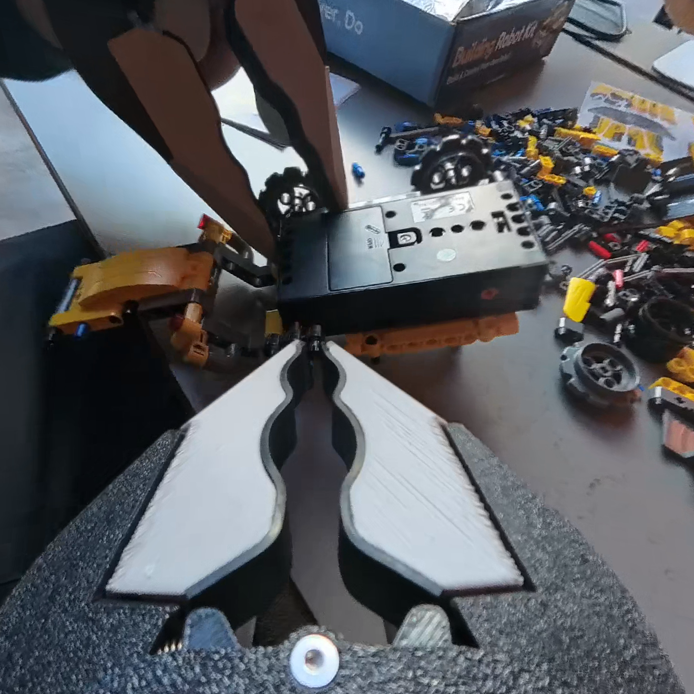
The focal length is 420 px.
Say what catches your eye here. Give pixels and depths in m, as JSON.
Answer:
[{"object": "blue carton", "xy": [415, 43], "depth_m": 0.360}]

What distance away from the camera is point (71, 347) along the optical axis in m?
0.290

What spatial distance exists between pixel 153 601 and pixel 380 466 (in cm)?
4.7

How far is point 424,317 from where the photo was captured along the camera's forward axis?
0.592 feet

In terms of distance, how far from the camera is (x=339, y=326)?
0.594 feet

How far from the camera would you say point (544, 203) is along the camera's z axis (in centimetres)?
32.5

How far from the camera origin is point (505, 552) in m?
0.068

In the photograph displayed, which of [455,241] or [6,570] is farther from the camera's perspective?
[6,570]

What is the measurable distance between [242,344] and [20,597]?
0.144m

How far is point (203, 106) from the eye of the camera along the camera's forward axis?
0.172 meters

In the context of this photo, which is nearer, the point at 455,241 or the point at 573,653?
the point at 573,653

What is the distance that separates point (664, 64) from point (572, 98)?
0.577 ft

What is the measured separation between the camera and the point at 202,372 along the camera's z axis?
0.195 meters

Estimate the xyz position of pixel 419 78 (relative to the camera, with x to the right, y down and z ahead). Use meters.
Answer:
(0.056, -0.213, 0.373)

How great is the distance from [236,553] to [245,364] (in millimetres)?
138

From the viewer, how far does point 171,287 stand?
0.606 ft

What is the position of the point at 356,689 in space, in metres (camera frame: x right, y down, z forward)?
(0.001, 0.040, 0.045)
